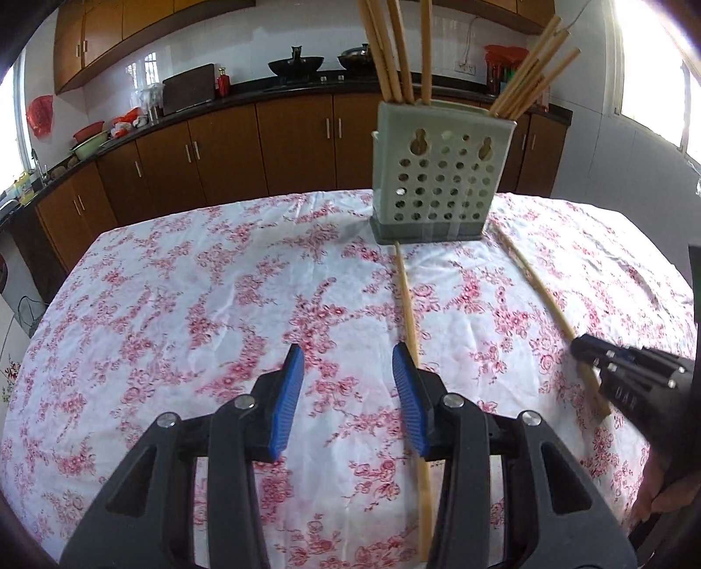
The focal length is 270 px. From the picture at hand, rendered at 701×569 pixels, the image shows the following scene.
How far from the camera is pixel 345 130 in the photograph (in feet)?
3.840

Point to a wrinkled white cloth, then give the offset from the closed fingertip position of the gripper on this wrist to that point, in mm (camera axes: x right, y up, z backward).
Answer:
[219, 285], offset (-120, 35, -101)

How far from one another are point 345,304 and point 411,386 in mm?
128

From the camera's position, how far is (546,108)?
1071 mm

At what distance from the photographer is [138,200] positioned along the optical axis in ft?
4.023

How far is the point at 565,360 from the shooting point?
160mm

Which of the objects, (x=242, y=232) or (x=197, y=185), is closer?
(x=242, y=232)

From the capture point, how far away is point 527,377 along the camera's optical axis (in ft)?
0.509

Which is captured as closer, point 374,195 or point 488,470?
point 488,470

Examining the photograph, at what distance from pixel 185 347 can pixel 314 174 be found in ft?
4.282

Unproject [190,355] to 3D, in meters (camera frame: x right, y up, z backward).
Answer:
(-0.120, -0.053, -0.175)

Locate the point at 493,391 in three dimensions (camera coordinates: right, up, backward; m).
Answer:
(0.097, -0.071, -0.152)

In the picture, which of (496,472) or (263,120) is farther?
(263,120)

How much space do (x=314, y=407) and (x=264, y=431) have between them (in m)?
0.090

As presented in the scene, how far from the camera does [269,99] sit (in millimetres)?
1012

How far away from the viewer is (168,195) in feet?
4.115

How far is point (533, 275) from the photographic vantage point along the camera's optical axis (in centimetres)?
23.4

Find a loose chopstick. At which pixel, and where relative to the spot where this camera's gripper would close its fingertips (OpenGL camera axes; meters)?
(410, 315), offset (0.046, 0.012, -0.067)

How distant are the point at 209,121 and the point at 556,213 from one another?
4.688ft
